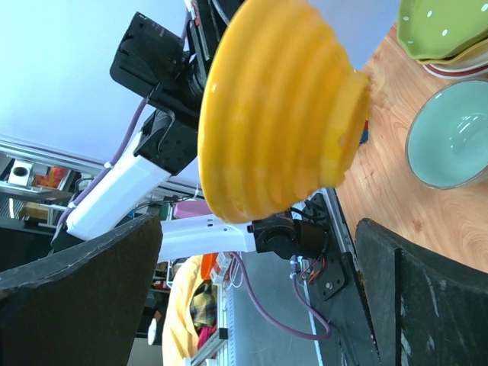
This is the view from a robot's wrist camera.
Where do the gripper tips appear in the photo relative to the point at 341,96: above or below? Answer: Below
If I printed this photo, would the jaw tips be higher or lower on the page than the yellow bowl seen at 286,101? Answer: Lower
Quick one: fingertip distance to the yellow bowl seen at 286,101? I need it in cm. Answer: Around 5.5 cm
